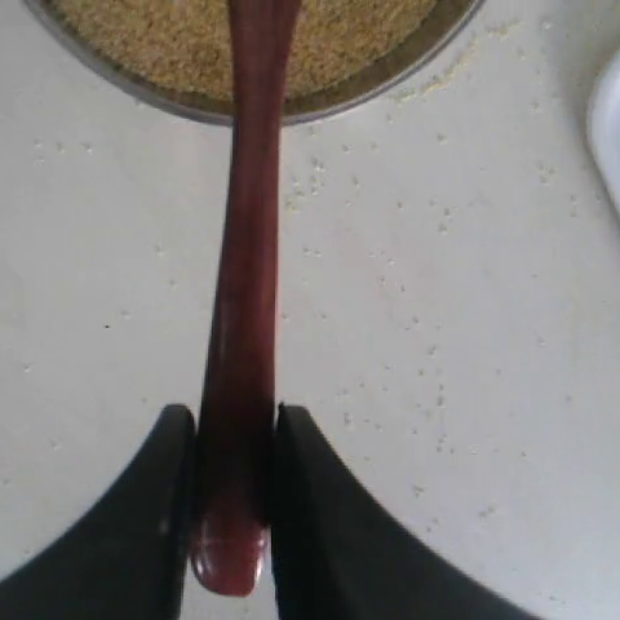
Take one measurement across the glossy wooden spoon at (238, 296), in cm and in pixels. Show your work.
True size ~ 1.0 cm
Endpoints: (216, 295), (276, 298)
Size in pixels = sqrt((276 - 216)**2 + (298 - 295)**2) = 60 px
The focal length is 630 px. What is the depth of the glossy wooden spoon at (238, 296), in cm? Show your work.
Distance from the camera = focal length * true size / size in pixels = 630 * 1.0 / 60 = 10.5 cm
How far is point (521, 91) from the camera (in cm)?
23.5
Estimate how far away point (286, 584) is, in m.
0.095
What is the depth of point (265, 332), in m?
0.107
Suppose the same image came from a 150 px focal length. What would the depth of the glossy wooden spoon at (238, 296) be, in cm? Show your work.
Distance from the camera = focal length * true size / size in pixels = 150 * 1.0 / 60 = 2.5 cm
